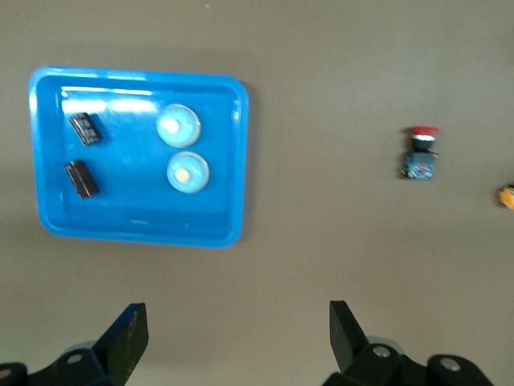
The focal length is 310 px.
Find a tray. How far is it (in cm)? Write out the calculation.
Location: (234, 169)
Edge pixels: (32, 151), (245, 163)
Size in the image = sqrt((245 - 32)**2 + (163 - 151)**2) = 213 px
True size ~ 32.9 cm
Depth = focal length * true size / size in the image = 310 * 32.9 / 213 = 47.9 cm
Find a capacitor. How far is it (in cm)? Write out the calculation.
Location: (84, 127)
Edge pixels: (76, 114), (93, 142)
Size in the image = sqrt((93 - 76)**2 + (142 - 114)**2) = 33 px
True size ~ 4.8 cm
Depth = focal length * true size / size in the image = 310 * 4.8 / 33 = 45.1 cm
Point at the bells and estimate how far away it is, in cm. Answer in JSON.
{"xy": [177, 124], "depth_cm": 44.9}
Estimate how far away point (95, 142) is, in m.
0.501
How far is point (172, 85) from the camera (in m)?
0.462
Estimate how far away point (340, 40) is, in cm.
45.8
